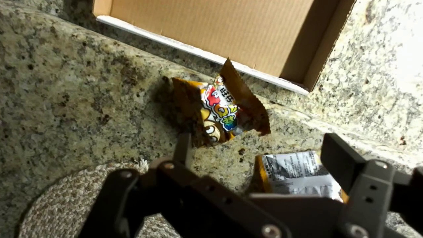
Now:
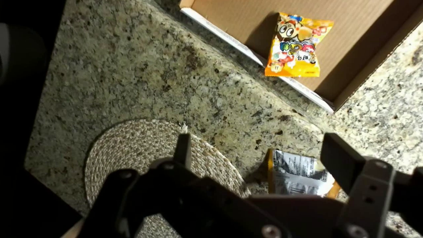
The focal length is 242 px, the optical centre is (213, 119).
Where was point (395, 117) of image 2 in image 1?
[366, 81]
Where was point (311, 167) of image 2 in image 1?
[313, 162]
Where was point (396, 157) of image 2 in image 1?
[378, 123]
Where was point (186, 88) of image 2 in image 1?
[131, 111]
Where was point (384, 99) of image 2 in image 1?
[351, 65]
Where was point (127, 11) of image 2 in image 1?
[16, 30]
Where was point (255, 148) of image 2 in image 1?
[240, 160]
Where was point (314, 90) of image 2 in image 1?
[279, 76]
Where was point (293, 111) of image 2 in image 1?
[271, 103]
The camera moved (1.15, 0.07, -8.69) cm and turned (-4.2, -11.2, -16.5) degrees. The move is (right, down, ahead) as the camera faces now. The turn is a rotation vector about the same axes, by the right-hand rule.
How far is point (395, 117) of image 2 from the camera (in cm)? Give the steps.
Same point in image 1: (366, 81)
Lens distortion: small
With the camera's turn undone = (366, 81) rotated by (4.2, 11.2, 16.5) degrees = (452, 116)
Parallax in x = 452 − 395 = 57 px
Pixels from centre = 452 − 213 = 239 px
Depth = (focal length × move right − pixels from centre × move ahead) ÷ parallax = (242 × 1.15 − 239 × (-8.69)) ÷ 57 = (278.3 − (-2076.91)) ÷ 57 = 2355.21 ÷ 57 = 41.3 cm
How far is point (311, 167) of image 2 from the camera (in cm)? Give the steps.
Same point in image 1: (313, 162)
Lens distortion: small
With the camera's turn undone = (313, 162) rotated by (4.2, 11.2, 16.5) degrees = (355, 183)
Parallax in x = 355 − 311 = 44 px
Pixels from centre = 355 − 213 = 142 px
Depth = (focal length × move right − pixels from centre × move ahead) ÷ parallax = (242 × 1.15 − 142 × (-8.69)) ÷ 44 = (278.3 − (-1233.98)) ÷ 44 = 1512.28 ÷ 44 = 34.4 cm
